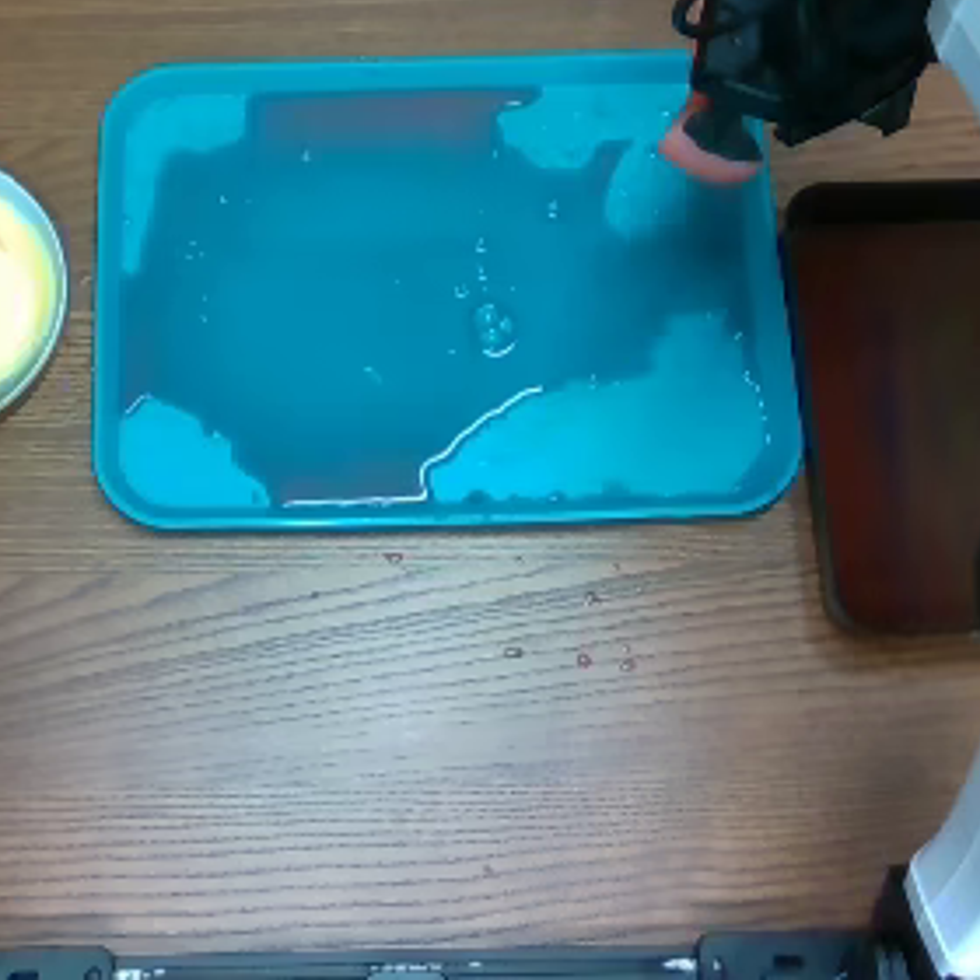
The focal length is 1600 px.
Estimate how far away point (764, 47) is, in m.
0.723
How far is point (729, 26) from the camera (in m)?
0.722
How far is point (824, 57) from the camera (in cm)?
69.0
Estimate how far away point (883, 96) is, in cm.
73.1
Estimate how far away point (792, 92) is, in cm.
72.3
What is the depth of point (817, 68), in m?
0.700
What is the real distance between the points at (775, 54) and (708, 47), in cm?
3.0
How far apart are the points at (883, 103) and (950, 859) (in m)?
0.330
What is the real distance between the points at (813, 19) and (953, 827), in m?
0.340
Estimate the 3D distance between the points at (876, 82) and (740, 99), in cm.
6.2
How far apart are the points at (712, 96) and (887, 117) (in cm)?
7.9
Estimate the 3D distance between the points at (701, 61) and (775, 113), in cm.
4.8
